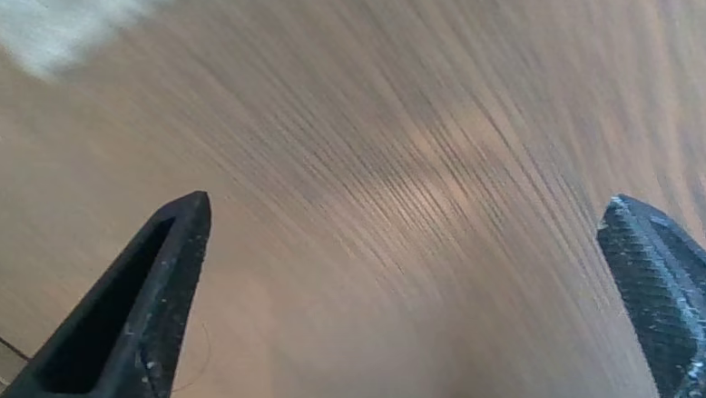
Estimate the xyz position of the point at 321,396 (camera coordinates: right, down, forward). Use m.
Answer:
(-0.027, 0.166, 0.476)

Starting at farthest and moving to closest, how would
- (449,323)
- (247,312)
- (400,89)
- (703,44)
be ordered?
1. (247,312)
2. (449,323)
3. (400,89)
4. (703,44)

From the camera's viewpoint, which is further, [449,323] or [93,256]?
[93,256]

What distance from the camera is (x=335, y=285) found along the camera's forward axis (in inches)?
14.19

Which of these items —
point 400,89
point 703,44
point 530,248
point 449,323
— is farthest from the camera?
point 449,323

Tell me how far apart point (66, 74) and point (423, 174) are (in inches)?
7.76

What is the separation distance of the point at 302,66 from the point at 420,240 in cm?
10.8

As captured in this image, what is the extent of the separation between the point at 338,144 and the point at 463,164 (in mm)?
60

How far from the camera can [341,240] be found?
0.328 m

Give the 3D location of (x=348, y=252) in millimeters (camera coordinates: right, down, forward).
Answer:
(-3, 31, 333)

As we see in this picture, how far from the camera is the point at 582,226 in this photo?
25.9 cm

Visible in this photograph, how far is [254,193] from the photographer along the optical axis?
12.89 inches

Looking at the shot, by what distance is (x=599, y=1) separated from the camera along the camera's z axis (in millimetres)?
195

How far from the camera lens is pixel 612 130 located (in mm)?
224

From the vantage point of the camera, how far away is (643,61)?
0.202m

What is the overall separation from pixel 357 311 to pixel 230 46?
0.184 meters

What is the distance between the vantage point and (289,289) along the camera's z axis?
38.2 cm

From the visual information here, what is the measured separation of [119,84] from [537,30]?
21.0cm

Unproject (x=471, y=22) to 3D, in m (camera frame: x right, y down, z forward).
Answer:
(0.043, -0.064, 0.216)

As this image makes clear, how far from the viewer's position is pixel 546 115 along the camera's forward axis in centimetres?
23.0

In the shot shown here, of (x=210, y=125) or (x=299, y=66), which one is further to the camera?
(x=210, y=125)

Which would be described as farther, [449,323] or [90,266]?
[90,266]

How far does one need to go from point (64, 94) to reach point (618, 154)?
0.932 feet
